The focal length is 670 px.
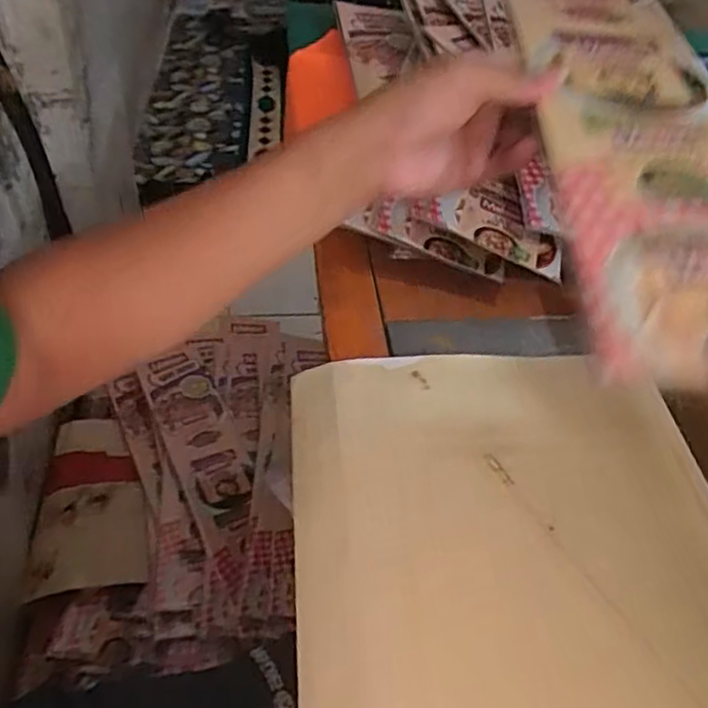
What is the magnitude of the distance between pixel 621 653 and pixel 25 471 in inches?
41.12

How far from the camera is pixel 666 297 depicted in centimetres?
28.0

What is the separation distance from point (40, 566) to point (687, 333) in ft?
3.715

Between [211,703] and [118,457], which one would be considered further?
[118,457]

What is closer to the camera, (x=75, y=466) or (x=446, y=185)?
(x=446, y=185)

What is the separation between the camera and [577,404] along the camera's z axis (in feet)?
1.682

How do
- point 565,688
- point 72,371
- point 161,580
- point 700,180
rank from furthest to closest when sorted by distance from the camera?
point 161,580, point 72,371, point 565,688, point 700,180

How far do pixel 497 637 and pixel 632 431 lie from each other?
0.187m

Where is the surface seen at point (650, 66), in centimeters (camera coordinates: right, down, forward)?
(19.9, -19.3, 41.4)

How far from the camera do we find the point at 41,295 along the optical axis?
0.420 meters

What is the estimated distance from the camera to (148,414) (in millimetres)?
1263

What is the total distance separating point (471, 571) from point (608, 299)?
0.225m

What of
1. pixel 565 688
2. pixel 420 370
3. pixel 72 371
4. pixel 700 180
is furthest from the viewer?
pixel 420 370

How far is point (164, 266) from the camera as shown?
425 millimetres

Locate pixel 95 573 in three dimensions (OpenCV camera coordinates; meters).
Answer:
(-0.400, 0.337, 1.128)

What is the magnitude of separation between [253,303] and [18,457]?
2.209ft

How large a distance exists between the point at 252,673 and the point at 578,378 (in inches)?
13.81

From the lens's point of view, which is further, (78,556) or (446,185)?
(78,556)

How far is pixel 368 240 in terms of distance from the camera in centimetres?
57.9

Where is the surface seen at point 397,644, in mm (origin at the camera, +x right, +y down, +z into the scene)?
(27, 165, 405)

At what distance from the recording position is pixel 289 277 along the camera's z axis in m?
1.646

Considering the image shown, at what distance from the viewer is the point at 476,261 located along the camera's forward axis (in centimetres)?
57.9

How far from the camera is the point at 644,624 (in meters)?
0.412
